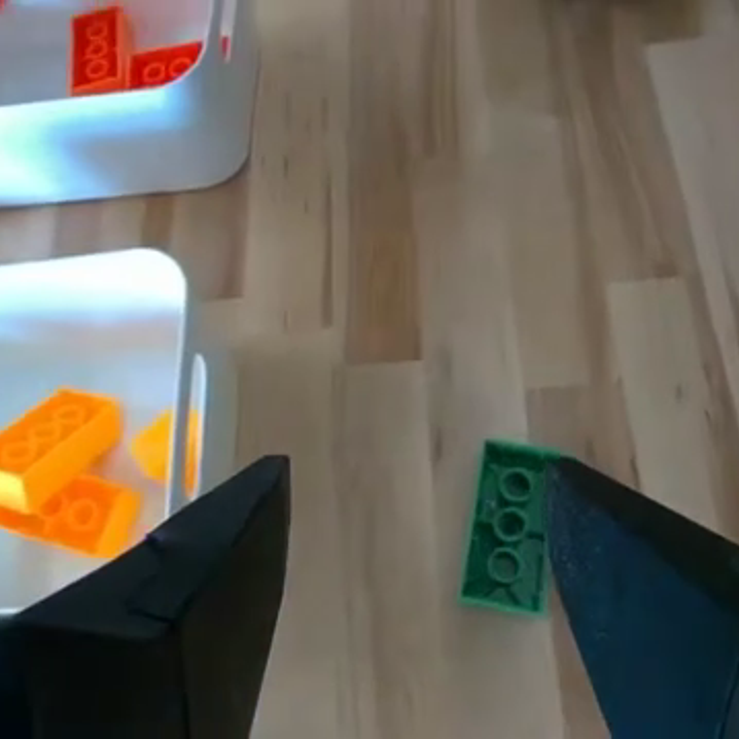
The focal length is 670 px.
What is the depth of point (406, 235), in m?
0.346
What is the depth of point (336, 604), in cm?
28.4
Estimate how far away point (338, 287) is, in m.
0.341
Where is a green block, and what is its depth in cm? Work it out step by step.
Position in the image: (507, 536)
Edge pixels: (500, 611), (526, 446)
Span in the image = sqrt((526 - 500)^2 + (611 - 446)^2) = 167 px
Physical span ≈ 6.7 cm
Depth = focal length * physical span / span in the image = 670 * 6.7 / 167 = 26.9 cm
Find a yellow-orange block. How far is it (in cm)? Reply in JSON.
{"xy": [62, 437], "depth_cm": 28.8}
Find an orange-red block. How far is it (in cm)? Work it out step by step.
Position in the image: (99, 29)
Edge pixels: (71, 51), (130, 51)
Span in the image = 130 - 71 = 59 px
Physical span ≈ 3.7 cm
Depth = focal length * physical span / span in the image = 670 * 3.7 / 59 = 42.0 cm
